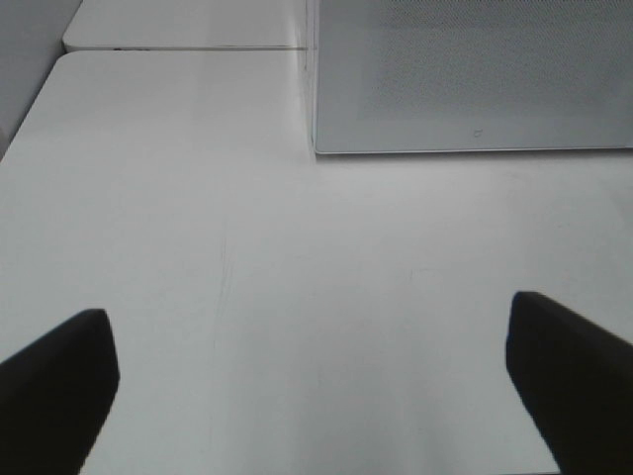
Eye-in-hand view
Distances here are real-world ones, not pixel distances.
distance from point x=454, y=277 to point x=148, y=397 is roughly 266mm
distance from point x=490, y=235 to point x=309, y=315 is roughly 192mm
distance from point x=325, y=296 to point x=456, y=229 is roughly 147mm
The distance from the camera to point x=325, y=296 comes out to 418mm.
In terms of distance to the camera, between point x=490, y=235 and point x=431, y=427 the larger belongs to point x=490, y=235.
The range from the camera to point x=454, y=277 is 431mm.
